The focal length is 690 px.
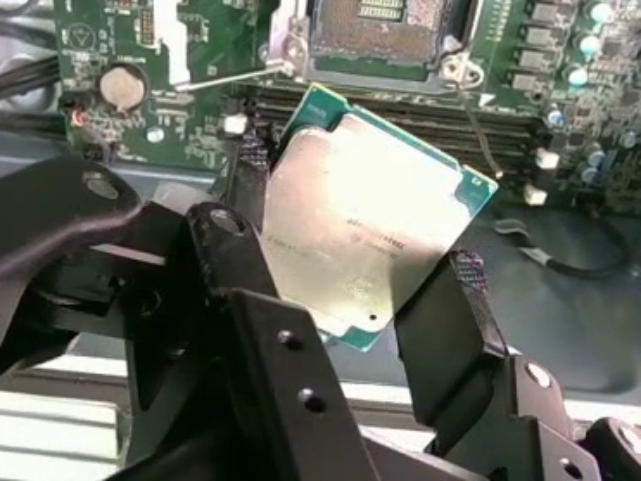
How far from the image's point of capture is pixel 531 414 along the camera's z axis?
0.357ft

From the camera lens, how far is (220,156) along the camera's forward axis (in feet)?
1.121

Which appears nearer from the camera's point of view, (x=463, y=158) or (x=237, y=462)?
(x=237, y=462)

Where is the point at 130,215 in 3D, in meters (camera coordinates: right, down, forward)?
(-0.029, -0.004, 0.105)

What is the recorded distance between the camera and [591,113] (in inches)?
12.93

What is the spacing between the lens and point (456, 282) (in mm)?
145

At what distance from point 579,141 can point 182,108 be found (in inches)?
7.57

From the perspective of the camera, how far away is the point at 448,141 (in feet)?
1.090

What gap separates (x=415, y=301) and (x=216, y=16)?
0.198 meters

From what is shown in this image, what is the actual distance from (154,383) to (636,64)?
28.8 cm

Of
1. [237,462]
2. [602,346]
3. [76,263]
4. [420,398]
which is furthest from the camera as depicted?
[602,346]

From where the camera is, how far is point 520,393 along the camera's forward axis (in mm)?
114

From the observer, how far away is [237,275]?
0.100 m

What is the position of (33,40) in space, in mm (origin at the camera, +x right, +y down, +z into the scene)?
(-136, -95, 323)

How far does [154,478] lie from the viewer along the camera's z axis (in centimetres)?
6.8

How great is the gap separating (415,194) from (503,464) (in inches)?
2.45

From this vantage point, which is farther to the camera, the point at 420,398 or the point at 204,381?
the point at 420,398

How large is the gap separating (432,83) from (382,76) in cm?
2.3

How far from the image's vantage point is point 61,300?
0.336ft

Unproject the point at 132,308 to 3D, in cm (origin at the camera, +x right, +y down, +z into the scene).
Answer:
(-3.0, 1.1, 10.9)

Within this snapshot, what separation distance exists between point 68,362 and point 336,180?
4.88 inches

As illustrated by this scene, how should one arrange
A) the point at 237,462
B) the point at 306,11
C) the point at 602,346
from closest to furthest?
the point at 237,462, the point at 602,346, the point at 306,11
